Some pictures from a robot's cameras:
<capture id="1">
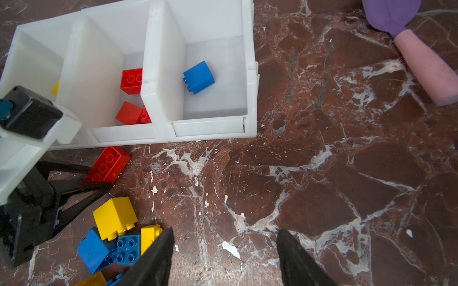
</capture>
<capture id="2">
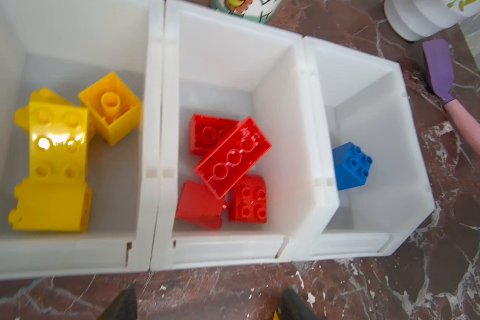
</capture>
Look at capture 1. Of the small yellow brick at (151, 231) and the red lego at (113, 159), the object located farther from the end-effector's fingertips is the red lego.
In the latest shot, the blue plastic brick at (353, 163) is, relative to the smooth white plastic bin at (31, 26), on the right.
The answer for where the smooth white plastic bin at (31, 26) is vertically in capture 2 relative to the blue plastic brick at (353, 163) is up.
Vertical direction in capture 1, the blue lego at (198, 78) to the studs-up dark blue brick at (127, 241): down.
